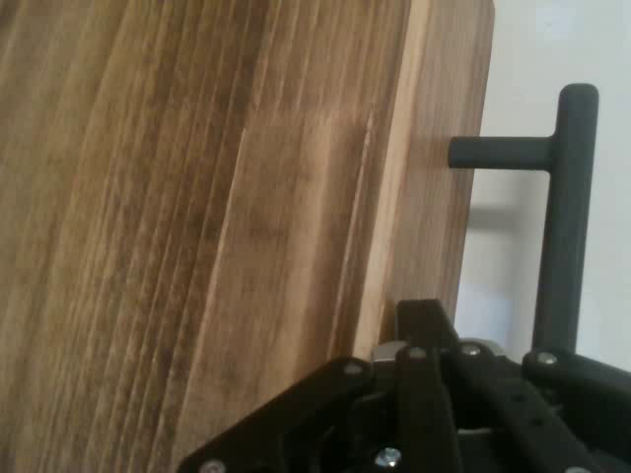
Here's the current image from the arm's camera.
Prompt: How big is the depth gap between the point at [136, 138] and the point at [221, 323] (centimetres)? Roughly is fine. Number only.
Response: 3

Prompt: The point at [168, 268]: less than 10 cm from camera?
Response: no

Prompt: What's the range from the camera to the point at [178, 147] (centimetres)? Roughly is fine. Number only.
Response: 22

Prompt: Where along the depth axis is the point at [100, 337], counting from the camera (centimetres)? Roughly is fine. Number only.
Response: 21

